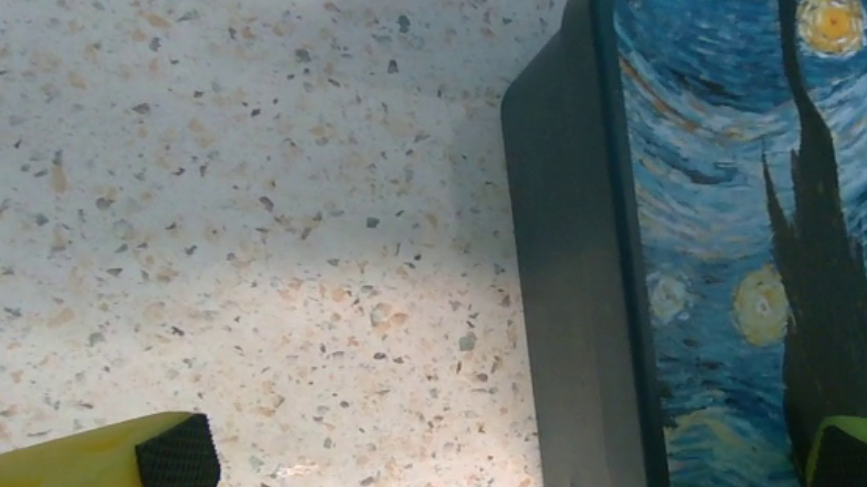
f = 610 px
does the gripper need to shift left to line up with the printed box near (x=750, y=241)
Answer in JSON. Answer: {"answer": false}
